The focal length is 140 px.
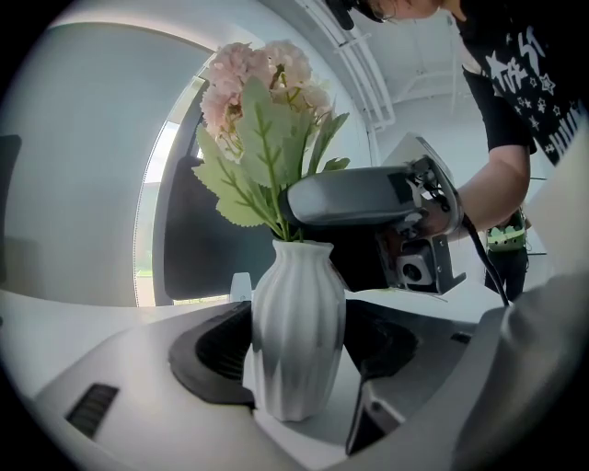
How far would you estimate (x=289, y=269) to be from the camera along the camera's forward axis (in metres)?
0.08

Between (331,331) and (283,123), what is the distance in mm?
133

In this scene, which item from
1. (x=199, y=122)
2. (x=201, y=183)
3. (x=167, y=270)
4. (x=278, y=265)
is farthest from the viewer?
(x=199, y=122)

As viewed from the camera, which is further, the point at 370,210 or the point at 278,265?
the point at 278,265

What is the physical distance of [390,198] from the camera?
0.06 metres

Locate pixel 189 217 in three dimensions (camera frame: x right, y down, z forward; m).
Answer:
(-0.161, -0.028, 0.186)

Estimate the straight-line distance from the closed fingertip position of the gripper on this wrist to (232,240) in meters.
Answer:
0.18

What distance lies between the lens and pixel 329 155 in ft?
2.81

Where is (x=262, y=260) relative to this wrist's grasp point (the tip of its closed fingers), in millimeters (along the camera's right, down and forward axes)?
(-72, 1, 177)

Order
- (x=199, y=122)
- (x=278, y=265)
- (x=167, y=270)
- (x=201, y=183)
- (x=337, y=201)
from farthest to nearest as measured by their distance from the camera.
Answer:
1. (x=199, y=122)
2. (x=201, y=183)
3. (x=167, y=270)
4. (x=278, y=265)
5. (x=337, y=201)

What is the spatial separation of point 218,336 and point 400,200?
123mm

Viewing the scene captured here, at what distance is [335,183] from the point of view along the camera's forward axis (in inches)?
2.39

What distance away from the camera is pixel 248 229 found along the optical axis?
26.1cm

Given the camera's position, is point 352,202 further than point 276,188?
No

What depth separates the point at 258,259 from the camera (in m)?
0.28

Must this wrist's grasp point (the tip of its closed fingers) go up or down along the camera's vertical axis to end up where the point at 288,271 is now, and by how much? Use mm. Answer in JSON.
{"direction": "up", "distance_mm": 31}

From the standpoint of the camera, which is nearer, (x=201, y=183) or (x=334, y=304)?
(x=334, y=304)

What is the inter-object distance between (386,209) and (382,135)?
2599 millimetres

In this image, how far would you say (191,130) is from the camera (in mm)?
380

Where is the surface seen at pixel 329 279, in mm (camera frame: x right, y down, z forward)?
(24, 28, 86)

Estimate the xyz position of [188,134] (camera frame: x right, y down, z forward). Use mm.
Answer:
(-387, -373, 373)

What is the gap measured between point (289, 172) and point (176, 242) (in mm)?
201

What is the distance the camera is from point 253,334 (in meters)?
0.08

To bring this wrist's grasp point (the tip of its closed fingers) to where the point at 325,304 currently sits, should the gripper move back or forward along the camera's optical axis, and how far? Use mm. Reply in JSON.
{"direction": "back", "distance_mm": 32}

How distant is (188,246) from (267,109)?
0.700ft

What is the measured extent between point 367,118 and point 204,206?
2470mm

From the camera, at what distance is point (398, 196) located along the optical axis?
0.06m
